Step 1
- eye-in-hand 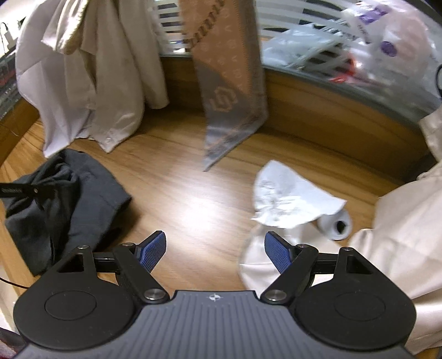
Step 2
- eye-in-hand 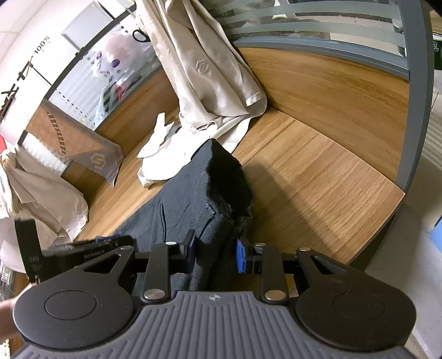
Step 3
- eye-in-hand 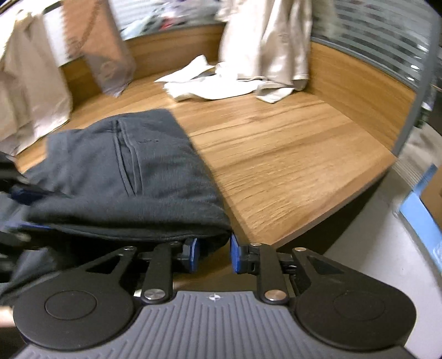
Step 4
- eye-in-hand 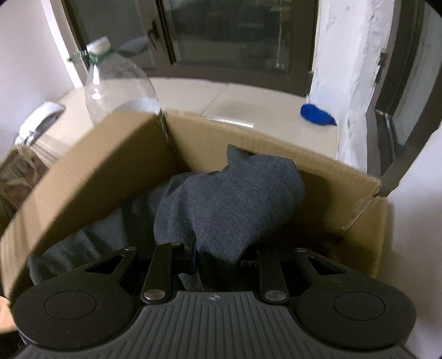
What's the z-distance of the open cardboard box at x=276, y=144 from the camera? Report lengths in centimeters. 19.6 cm
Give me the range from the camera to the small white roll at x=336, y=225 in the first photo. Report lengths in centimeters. 25.2 cm
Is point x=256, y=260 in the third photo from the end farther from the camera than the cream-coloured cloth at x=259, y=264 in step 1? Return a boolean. false
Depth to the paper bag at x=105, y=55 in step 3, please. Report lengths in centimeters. 44.0 cm
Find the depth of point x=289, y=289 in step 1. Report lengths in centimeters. 5.9 cm
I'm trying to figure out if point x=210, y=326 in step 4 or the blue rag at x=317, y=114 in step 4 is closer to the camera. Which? point x=210, y=326 in step 4
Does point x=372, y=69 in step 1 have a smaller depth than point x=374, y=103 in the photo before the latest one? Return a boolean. true
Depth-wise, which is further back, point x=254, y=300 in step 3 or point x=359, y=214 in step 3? point x=359, y=214 in step 3
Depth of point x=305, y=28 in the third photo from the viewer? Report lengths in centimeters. 30.7 cm
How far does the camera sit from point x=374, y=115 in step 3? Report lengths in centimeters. 27.9 cm
